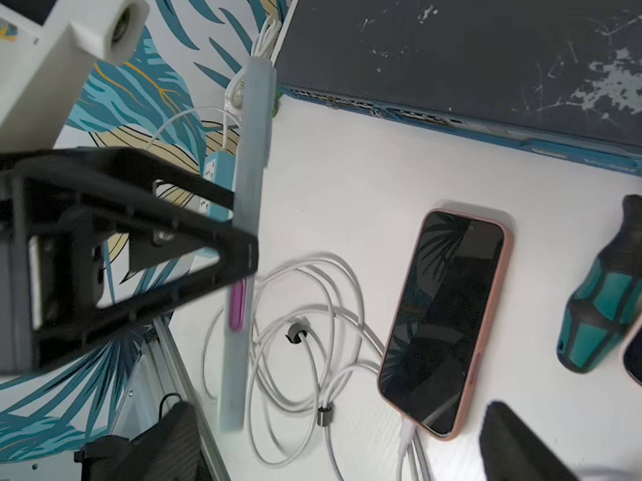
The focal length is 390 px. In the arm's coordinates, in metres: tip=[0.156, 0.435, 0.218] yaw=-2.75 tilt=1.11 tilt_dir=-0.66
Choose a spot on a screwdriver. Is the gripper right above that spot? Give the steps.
Screwdriver: pixel (597, 319)
Going straight down, the gripper lands at: (584, 404)
Error right in the image ≈ 0.024 m
Error up in the image ≈ 0.040 m
Image right, in the arm's axes = (cos(yaw), sin(yaw)) = (cos(-2.75), sin(-2.75)) = (-0.924, -0.382)
Image up, in the arm's axes = (-sin(yaw), cos(yaw)) = (0.382, -0.924)
Move = error right * image right + error up * image up = 0.024 * (-0.924, -0.382) + 0.040 * (0.382, -0.924) = (-0.007, -0.046) m
Goal = tip + move = (0.156, 0.435) + (-0.007, -0.046) = (0.149, 0.389) m
Length of the move = sqrt((-0.007)^2 + (-0.046)^2) = 0.047 m
Lined up (within 0.02 m)? 0.047 >= 0.02, so no
